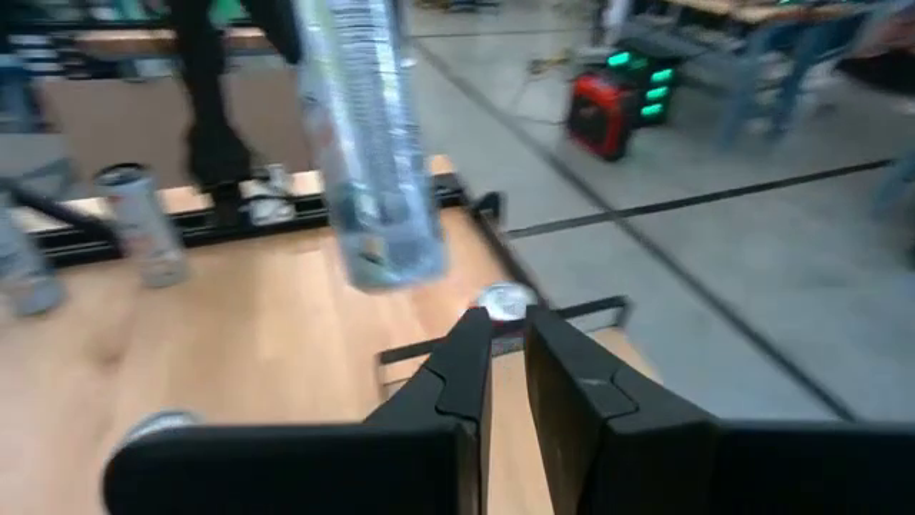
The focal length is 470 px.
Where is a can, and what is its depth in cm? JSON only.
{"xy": [125, 185], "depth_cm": 52.1}
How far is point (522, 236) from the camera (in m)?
2.183
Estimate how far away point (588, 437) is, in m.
0.067
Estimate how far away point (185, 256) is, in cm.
66.7
